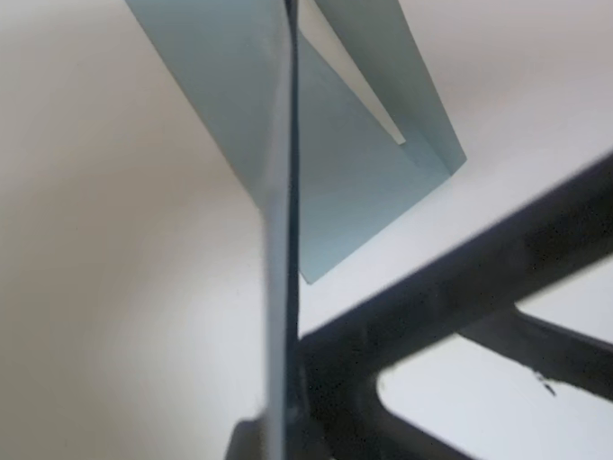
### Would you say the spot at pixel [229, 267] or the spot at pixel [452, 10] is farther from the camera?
The spot at pixel [452, 10]

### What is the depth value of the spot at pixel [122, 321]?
9.9 inches

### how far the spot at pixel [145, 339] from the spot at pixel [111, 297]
0.8 inches

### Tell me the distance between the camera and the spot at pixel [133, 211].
10.5 inches

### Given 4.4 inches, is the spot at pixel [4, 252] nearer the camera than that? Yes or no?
No

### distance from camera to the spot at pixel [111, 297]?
9.9 inches

